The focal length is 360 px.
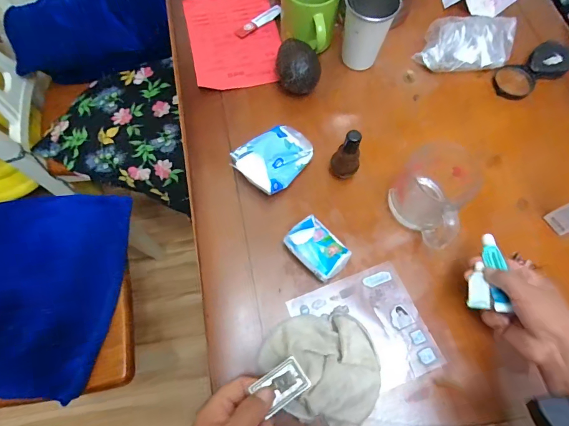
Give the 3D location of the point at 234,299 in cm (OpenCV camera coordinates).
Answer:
(-6.4, 11.1, 46.0)

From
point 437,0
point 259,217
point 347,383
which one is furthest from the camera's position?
point 437,0

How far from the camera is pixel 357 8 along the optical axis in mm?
517

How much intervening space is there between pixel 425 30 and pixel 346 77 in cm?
17.6

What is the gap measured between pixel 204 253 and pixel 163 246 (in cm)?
76.0

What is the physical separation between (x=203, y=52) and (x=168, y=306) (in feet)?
2.82

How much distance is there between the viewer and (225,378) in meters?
0.42

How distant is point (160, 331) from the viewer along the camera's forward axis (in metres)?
1.17

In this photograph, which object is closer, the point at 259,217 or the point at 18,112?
the point at 259,217

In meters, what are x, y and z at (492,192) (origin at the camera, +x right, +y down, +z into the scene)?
(0.297, -0.030, 0.517)

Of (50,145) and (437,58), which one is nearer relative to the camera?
(437,58)

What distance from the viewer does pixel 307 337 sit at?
404 millimetres

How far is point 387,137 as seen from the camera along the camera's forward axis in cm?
53.8

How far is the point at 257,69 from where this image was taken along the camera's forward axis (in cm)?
58.7

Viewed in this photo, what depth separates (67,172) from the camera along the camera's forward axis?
2.924 feet

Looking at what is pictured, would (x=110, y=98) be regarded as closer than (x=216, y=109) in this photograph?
No

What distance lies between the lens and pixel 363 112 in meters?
0.56

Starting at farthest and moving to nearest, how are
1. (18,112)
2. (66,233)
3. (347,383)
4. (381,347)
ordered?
(18,112), (66,233), (381,347), (347,383)

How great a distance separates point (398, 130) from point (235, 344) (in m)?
0.38

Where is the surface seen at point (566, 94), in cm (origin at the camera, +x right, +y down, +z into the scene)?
(44.7, -18.8, 57.4)

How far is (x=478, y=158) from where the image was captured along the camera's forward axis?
0.53 meters

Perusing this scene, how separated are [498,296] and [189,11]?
635 millimetres

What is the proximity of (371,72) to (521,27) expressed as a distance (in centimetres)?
28.5
